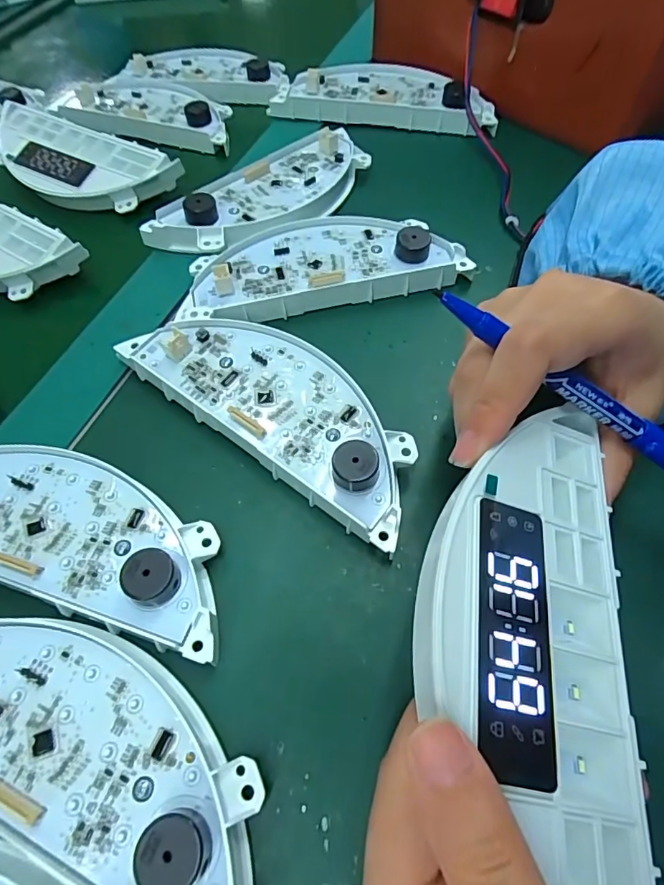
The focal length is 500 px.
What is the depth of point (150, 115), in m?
0.427
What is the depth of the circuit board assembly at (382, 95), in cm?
41.5
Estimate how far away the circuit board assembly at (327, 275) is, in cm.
31.2
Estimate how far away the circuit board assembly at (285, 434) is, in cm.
25.5
